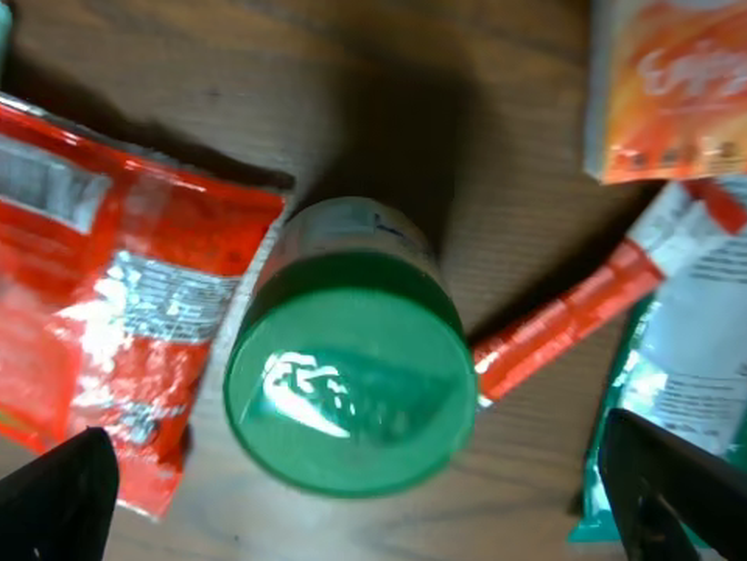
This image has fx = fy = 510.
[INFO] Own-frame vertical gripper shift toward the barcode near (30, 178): Up.
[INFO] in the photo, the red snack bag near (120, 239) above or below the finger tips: Above.
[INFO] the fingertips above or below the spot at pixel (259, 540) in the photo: Above.
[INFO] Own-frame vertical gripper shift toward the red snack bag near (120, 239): Up.
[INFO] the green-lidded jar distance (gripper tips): 2.5 cm.
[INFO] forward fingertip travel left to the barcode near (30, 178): 9.2 cm.
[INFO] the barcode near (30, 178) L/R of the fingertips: Left.
